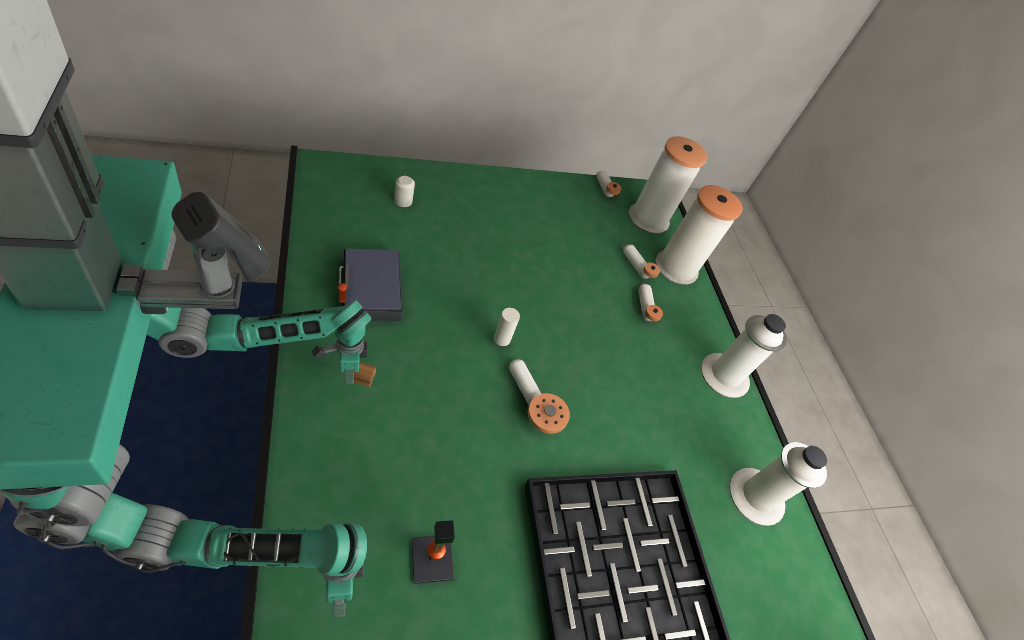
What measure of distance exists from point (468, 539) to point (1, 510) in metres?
1.659

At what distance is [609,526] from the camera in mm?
1663

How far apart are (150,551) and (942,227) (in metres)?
3.252

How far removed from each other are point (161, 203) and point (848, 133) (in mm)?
3448

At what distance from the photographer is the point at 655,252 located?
94.88 inches

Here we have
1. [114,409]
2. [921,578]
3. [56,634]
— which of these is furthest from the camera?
[921,578]

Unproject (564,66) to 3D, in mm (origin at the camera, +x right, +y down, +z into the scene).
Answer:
(277, -1338, 3182)

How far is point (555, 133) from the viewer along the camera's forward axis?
3524 mm

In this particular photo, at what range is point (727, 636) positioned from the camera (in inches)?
60.03

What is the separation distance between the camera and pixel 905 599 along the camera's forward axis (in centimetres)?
259.4

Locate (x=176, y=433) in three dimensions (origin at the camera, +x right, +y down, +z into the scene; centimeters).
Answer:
(-128.0, 43.3, 229.9)

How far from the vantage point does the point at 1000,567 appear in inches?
98.96

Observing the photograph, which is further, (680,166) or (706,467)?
(680,166)

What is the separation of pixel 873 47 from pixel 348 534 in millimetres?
3538

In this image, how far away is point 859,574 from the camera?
2615 mm

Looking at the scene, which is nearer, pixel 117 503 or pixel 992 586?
pixel 117 503

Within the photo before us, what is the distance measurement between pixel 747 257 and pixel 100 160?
3.458 meters

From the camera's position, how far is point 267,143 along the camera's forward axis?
3.298m

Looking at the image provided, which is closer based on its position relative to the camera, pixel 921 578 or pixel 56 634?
pixel 56 634

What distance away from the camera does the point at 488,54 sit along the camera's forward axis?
306.5 centimetres

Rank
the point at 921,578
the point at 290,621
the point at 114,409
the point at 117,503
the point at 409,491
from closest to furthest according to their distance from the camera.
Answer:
the point at 114,409 < the point at 117,503 < the point at 290,621 < the point at 409,491 < the point at 921,578

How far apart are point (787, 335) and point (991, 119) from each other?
135.0 centimetres

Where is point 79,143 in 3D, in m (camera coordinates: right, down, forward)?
(-0.560, -0.228, 0.780)
